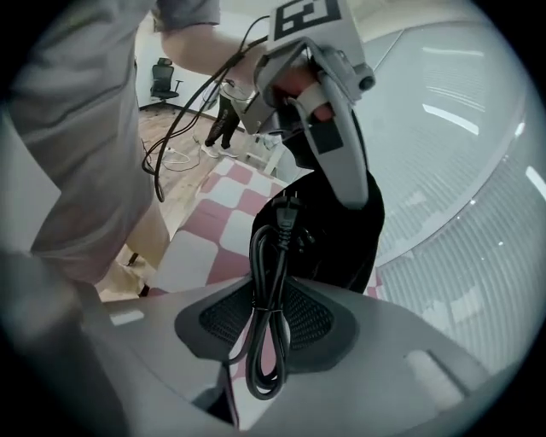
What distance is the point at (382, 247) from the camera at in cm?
40.7 cm
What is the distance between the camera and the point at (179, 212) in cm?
94.2 cm
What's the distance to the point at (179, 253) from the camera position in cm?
15.9 cm
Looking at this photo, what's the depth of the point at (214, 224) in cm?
21.8 cm
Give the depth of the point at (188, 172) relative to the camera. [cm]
123.0 cm
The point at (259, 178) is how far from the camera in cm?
37.8 cm
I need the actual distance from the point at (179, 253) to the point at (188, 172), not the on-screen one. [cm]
142.2 cm
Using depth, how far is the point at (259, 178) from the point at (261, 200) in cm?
9.2 cm
